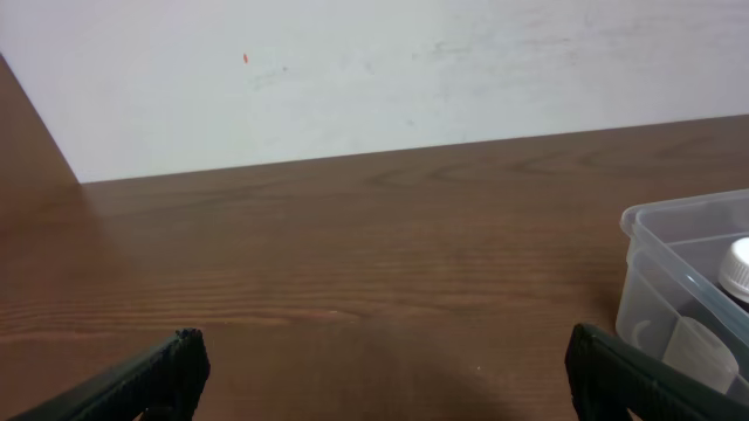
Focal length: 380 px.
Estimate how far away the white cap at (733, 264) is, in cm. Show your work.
Real size ≈ 2.5 cm
Opposite edges: (733, 243), (733, 295)
Apparent size = 295 − 243 = 52 px
Depth = focal length × real size / apparent size = 380 × 2.5 / 52 = 18.3 cm
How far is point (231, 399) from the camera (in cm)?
27.5
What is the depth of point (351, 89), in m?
0.57
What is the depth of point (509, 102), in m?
0.58
